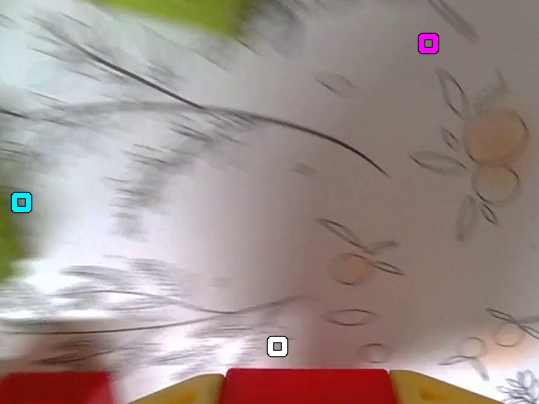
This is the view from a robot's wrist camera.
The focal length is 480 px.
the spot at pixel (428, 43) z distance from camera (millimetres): 95
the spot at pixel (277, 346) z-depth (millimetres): 117
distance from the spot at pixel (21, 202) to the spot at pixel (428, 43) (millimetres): 101
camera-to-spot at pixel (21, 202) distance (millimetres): 119
